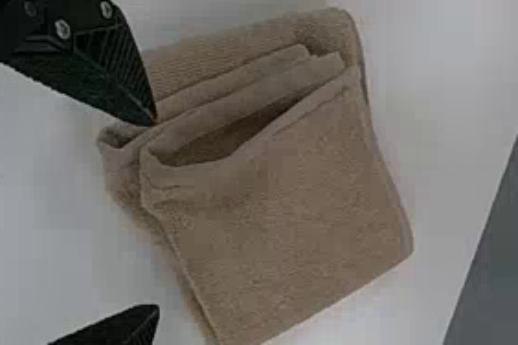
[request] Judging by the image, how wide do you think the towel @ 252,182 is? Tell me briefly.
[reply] From the image, the width of the towel @ 252,182 is estimated at 176 mm.
